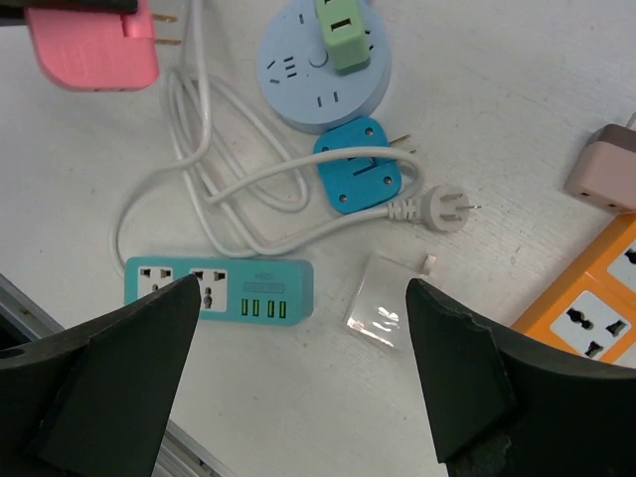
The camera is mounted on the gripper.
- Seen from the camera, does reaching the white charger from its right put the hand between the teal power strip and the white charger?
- no
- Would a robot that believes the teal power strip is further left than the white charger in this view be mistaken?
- no
